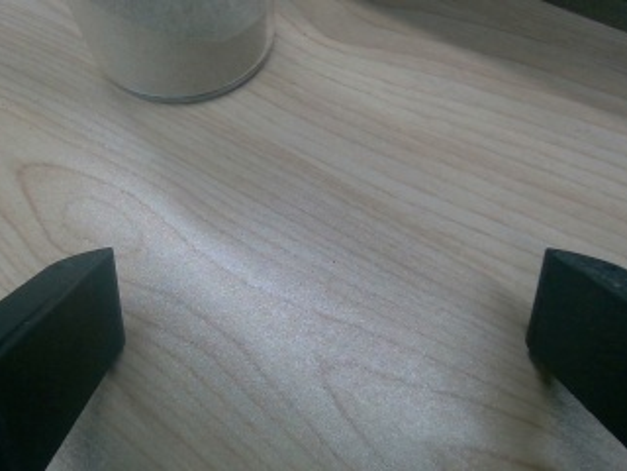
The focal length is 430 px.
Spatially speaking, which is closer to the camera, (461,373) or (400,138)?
(461,373)

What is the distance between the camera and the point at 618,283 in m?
0.068

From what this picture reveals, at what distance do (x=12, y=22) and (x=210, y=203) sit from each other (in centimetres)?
10.2

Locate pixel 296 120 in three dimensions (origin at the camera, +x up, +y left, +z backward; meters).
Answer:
(0.032, 0.005, -0.119)

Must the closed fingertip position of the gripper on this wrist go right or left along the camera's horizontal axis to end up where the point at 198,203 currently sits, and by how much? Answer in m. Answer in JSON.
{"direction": "left", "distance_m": 0.031}

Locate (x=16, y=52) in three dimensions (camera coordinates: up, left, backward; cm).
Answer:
(5.8, 9.4, -12.9)

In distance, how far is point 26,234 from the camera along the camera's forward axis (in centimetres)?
10.0

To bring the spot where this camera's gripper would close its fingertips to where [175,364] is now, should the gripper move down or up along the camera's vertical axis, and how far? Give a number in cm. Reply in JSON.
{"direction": "down", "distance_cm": 2.0}

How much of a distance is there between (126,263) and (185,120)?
0.045 meters

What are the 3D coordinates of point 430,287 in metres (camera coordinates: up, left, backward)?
(-0.012, -0.026, -0.098)

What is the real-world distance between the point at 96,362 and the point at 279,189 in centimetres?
5.8

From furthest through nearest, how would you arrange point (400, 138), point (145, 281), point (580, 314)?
point (400, 138)
point (145, 281)
point (580, 314)

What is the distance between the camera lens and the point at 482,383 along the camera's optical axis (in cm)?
8.9

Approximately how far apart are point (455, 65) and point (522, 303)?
0.074m

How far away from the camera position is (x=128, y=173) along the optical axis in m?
0.109

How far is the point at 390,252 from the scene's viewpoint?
4.00 inches

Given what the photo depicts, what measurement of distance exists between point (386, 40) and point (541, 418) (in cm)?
11.1

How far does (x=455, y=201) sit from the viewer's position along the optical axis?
109 mm

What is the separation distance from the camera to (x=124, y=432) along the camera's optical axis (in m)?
0.081

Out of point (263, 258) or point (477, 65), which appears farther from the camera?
point (477, 65)

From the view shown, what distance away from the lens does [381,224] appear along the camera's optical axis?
0.105 meters

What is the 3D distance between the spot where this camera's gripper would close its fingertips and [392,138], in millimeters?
39

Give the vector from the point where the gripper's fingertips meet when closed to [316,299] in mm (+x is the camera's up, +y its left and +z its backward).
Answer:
(-8, 1, 17)

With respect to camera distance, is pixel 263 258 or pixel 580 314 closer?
pixel 580 314

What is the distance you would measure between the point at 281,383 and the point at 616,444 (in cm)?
6.2

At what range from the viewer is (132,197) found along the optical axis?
10.6 cm

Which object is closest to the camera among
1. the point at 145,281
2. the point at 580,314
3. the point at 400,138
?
the point at 580,314
